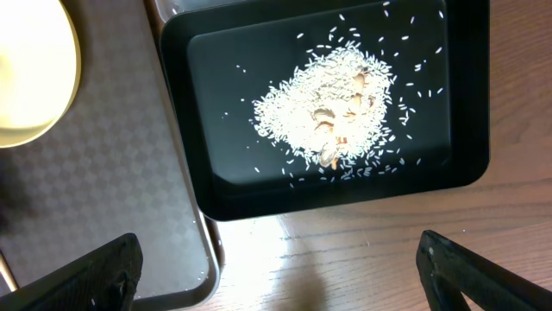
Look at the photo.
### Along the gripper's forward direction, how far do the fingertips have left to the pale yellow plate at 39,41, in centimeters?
The pale yellow plate at 39,41: 21.8 cm.

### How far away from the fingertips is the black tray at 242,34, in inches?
The fingertips are 9.1 in from the black tray at 242,34.

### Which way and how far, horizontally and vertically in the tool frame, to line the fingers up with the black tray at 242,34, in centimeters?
To center the black tray at 242,34 on the tool axis, the gripper moves 3.1 cm left and 6.5 cm up.

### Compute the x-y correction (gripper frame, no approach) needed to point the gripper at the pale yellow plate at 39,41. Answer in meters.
The in-plane displacement from the gripper axis to the pale yellow plate at 39,41 amounts to 0.230 m left and 0.058 m up.

